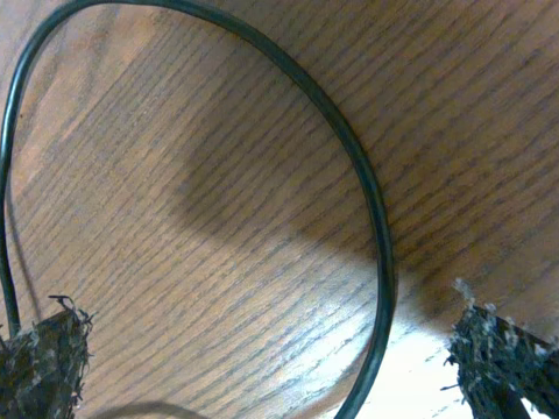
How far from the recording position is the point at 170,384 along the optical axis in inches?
5.79

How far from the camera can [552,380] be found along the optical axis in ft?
0.223

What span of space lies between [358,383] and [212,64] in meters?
0.113

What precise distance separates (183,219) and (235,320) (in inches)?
1.61

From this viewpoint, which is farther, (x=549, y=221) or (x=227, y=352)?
(x=227, y=352)

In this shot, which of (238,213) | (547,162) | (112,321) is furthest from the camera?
(112,321)

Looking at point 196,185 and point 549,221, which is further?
point 196,185

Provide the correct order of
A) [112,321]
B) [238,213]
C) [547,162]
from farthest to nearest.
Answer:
[112,321] > [238,213] > [547,162]

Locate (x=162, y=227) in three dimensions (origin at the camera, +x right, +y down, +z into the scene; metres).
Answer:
(-0.044, 0.007, 0.140)

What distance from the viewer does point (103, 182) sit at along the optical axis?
5.80 inches

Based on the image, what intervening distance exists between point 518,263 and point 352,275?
4.4 centimetres

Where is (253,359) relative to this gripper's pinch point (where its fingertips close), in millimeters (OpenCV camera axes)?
(-4, 18, 38)

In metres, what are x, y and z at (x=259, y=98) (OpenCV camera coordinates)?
(-0.007, -0.036, 0.121)

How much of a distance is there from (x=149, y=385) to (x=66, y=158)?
0.328ft

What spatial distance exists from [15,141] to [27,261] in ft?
0.181

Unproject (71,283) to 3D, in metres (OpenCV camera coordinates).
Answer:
(-0.091, 0.032, 0.160)

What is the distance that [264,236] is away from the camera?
125 millimetres

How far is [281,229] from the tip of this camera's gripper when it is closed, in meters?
0.040

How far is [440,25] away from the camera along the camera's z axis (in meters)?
0.101

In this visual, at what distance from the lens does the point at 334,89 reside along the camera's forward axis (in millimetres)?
112

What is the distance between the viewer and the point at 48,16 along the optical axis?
14.8 centimetres

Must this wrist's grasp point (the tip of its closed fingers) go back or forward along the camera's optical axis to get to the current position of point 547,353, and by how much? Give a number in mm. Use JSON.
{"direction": "back", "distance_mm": 22}

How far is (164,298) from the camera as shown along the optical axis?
0.470ft

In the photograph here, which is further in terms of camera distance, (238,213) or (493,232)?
(238,213)

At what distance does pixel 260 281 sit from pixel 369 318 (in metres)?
0.037

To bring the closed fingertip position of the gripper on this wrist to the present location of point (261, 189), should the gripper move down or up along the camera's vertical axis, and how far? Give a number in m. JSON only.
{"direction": "up", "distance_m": 0.041}

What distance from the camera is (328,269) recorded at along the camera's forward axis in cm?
11.9
